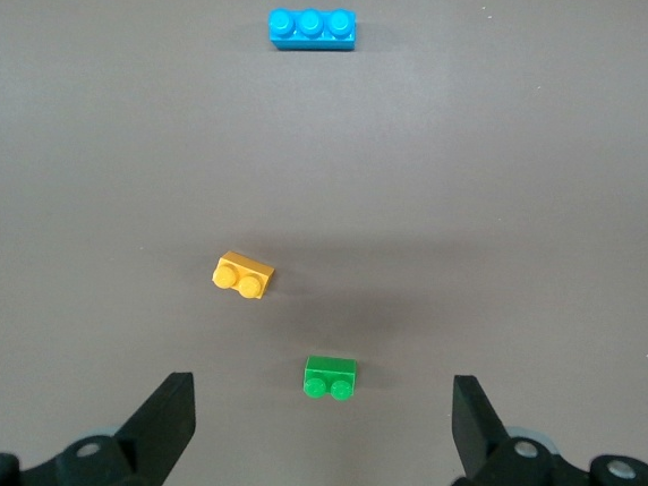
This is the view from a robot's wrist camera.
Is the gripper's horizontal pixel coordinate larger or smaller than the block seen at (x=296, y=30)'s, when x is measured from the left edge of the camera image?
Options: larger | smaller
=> larger
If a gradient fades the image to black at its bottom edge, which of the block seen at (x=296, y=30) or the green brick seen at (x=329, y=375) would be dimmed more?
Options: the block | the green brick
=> the green brick
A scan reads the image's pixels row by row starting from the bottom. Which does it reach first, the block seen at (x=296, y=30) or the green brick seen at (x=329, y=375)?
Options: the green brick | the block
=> the green brick
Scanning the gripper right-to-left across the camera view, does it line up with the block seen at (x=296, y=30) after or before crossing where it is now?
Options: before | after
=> after
